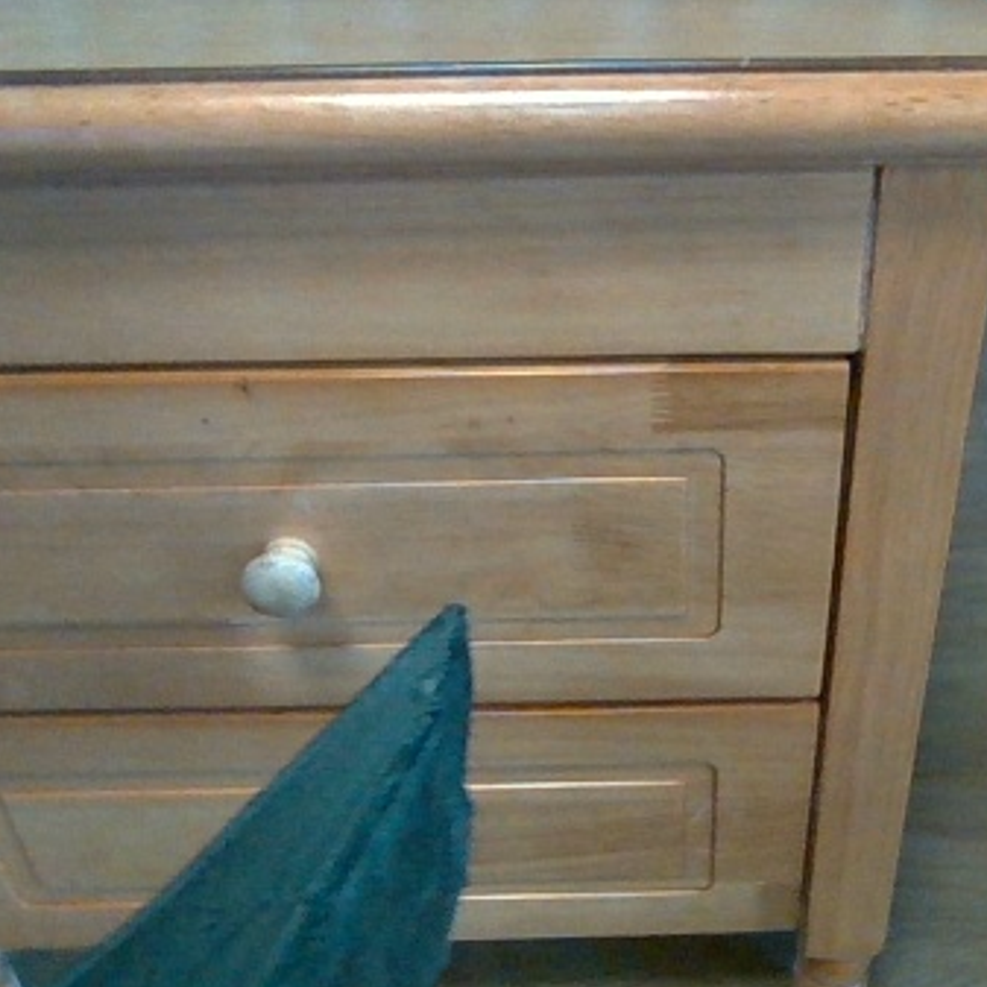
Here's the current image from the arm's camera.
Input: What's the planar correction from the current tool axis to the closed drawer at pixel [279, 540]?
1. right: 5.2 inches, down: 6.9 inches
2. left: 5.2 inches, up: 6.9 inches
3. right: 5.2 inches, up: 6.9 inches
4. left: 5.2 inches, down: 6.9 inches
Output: 4.
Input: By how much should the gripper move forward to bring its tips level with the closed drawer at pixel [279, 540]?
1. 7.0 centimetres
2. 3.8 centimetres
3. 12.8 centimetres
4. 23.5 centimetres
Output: 4.
